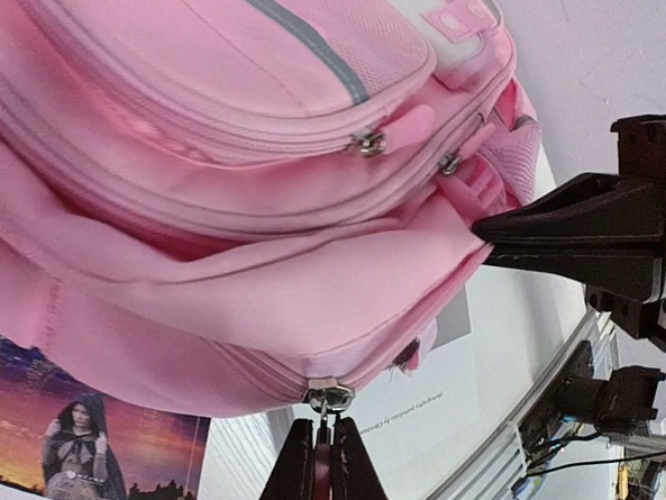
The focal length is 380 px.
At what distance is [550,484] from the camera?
0.438 m

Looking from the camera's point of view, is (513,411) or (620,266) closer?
(620,266)

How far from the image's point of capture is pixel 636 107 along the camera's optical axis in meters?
0.369

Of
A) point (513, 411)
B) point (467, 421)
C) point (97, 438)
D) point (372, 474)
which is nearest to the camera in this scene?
point (372, 474)

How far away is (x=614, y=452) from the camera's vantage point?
56.9 centimetres

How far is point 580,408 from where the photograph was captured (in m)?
0.396

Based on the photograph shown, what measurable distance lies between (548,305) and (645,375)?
167 mm

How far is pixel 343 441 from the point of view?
8.0 centimetres

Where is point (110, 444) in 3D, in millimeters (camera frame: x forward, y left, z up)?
(187, 136, -121)

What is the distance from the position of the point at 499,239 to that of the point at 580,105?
17.61 inches

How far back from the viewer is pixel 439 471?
34.5cm

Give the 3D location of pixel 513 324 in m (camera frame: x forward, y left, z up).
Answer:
(0.413, -0.213, -0.089)

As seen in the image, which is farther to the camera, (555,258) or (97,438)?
(97,438)

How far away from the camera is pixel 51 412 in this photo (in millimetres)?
173

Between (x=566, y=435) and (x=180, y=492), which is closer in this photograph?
(x=180, y=492)

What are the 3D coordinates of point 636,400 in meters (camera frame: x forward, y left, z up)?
(0.324, -0.351, -0.177)

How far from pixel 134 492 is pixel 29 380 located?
96mm

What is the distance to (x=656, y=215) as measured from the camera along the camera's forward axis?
107 mm

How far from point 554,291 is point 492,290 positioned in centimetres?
14.9

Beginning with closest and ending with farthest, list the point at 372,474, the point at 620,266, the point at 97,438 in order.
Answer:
1. the point at 372,474
2. the point at 620,266
3. the point at 97,438

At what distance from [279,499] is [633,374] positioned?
0.482 metres

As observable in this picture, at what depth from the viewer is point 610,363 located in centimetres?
53.2

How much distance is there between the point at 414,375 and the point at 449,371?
0.039 metres
